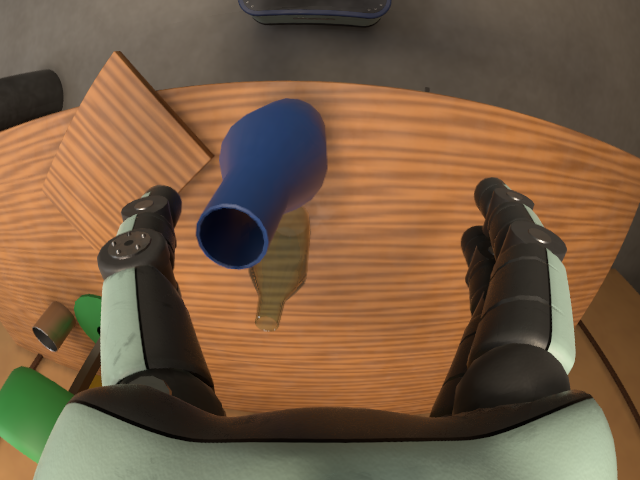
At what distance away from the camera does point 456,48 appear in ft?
3.162

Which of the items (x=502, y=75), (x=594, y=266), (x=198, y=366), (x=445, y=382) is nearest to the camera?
(x=198, y=366)

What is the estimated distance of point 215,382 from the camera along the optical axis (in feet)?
2.404

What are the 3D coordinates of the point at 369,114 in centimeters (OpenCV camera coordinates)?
(6.8, -17.2, 37.9)

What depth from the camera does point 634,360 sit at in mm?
831

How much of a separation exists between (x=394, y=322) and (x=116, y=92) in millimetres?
654

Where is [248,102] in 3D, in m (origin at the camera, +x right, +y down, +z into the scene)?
(-0.098, -0.189, 0.372)

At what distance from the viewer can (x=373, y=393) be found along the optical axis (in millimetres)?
740

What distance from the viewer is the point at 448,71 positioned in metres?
1.020

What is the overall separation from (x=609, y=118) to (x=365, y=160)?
177.7cm

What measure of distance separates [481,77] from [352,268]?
110.7cm

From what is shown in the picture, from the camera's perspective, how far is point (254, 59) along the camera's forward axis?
3.353ft

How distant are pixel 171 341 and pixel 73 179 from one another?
0.557m

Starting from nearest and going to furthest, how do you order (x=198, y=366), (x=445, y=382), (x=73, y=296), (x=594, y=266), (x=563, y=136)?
(x=198, y=366), (x=445, y=382), (x=563, y=136), (x=594, y=266), (x=73, y=296)

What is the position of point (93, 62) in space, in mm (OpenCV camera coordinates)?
(-1094, -857, 957)

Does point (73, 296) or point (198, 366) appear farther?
point (73, 296)

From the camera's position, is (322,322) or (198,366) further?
(322,322)

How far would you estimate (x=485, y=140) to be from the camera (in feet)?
1.273

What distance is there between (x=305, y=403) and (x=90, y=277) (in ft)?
2.190

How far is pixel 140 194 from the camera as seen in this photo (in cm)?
42.4

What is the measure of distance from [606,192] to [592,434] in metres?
0.699

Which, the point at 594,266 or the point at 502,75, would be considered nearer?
the point at 594,266

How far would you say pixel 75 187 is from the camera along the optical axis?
414mm
